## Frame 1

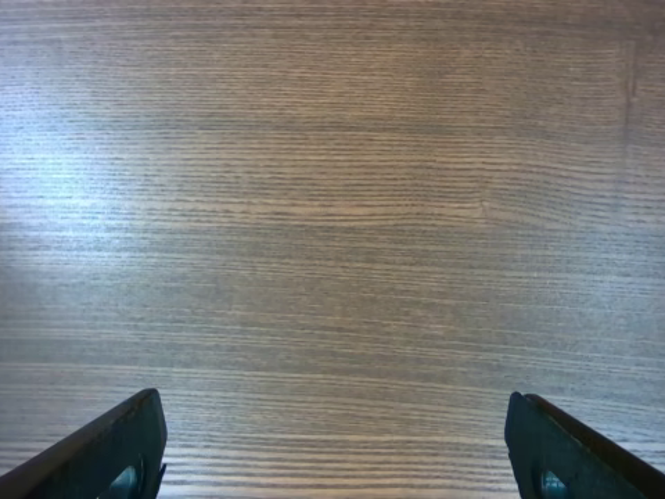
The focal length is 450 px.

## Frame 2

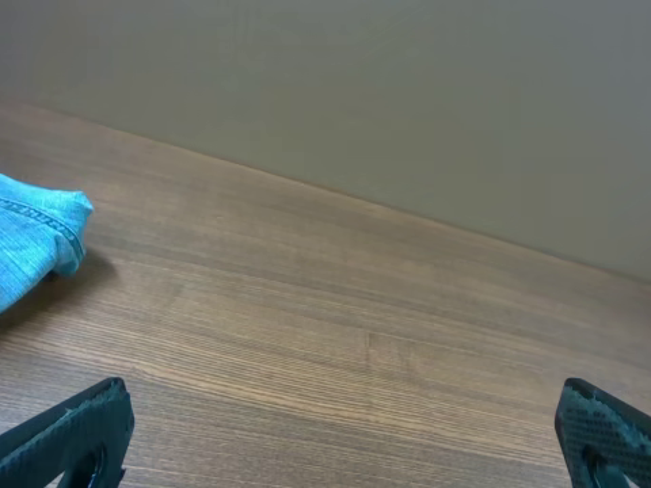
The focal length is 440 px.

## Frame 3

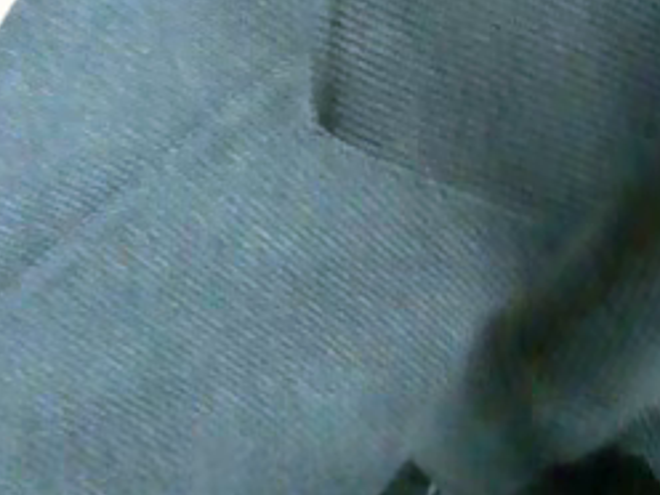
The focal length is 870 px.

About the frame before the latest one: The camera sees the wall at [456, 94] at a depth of 53.8 cm.
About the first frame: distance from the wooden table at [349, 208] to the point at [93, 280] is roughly 15.0 cm
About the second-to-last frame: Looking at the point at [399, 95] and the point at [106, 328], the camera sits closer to the point at [106, 328].
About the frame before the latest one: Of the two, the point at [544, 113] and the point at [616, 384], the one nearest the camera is the point at [616, 384].
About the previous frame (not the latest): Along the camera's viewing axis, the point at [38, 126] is 53.7 cm out.
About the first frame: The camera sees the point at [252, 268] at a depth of 25.2 cm.
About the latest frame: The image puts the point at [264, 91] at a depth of 10.2 cm.
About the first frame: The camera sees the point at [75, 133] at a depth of 25.3 cm.
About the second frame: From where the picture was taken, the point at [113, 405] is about 9.0 cm away.
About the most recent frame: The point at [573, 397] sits 9.1 cm from the camera.
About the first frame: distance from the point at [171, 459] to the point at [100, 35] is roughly 24.2 cm
